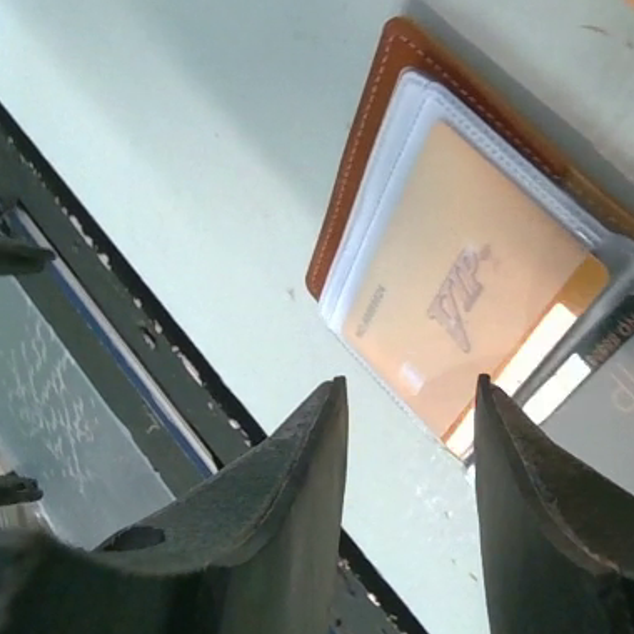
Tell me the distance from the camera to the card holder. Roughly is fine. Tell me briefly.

It's about 17 centimetres away.

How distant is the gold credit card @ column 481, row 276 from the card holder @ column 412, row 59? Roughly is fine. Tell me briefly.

Looks like 5 centimetres.

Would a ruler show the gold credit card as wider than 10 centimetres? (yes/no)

No

